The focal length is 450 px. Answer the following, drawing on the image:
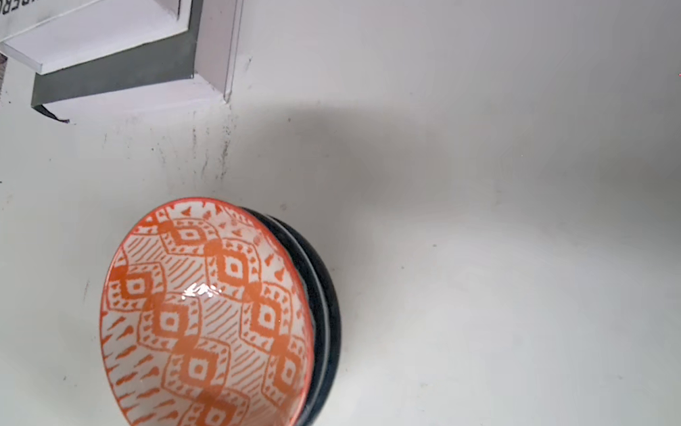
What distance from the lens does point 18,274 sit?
36.4cm

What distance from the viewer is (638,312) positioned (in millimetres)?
221

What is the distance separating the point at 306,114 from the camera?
30.0 cm

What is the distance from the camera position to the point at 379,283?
0.259 meters

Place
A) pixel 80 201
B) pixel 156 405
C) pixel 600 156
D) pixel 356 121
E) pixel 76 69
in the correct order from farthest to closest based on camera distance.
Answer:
pixel 80 201
pixel 76 69
pixel 356 121
pixel 600 156
pixel 156 405

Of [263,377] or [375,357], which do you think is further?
[375,357]

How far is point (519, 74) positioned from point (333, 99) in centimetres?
9.9

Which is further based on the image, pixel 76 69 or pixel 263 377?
pixel 76 69

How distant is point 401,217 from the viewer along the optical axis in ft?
0.868

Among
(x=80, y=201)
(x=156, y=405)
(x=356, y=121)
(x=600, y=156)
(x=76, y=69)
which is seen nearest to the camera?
(x=156, y=405)

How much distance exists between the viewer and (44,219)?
36.7 centimetres

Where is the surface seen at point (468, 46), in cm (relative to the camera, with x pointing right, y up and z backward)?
(6.5, 8.1, -27.6)

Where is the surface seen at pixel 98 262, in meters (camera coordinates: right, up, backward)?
(-0.193, -0.035, -0.333)

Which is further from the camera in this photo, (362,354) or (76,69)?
(76,69)

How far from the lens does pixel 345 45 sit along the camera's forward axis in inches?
11.91

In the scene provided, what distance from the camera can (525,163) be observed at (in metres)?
0.252

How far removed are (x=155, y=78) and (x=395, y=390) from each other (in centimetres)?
23.7

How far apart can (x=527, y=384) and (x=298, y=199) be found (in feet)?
0.506

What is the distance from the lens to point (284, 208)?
290mm

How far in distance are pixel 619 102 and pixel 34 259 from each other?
419 millimetres

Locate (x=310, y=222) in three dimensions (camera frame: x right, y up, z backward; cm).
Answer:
(-2.0, -0.6, -28.2)

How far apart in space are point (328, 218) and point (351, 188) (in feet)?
0.068

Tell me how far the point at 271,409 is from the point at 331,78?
0.190 m
